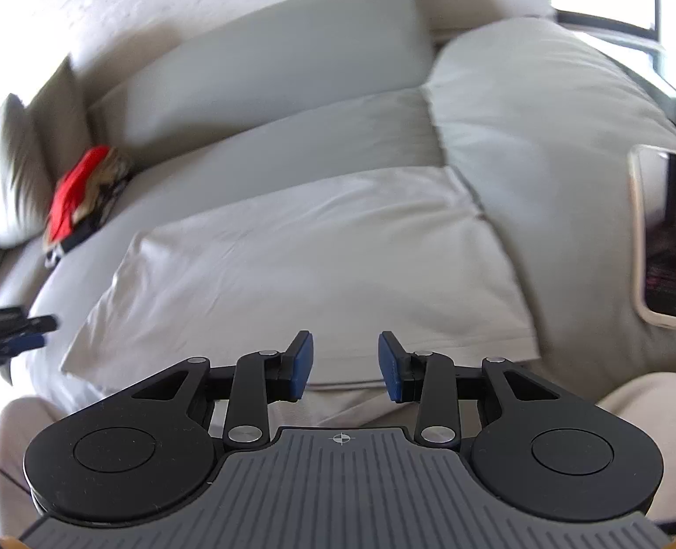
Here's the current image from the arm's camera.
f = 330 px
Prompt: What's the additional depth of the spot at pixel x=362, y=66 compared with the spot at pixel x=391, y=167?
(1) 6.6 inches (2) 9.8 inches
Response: 1

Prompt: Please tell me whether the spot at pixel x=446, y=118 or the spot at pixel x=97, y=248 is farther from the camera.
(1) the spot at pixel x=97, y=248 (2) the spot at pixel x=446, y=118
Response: 1

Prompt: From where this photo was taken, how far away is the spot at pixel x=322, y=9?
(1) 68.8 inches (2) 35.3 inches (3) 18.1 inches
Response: 3

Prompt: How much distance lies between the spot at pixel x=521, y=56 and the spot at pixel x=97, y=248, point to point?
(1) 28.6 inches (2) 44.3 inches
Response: 1

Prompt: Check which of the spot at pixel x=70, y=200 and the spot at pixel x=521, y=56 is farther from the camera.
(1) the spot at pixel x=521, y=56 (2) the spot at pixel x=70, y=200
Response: 2

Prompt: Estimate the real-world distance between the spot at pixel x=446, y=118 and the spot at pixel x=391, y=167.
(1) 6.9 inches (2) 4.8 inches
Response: 2

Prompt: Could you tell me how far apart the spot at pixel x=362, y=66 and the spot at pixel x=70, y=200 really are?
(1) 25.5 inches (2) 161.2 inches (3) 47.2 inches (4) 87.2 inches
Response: 1

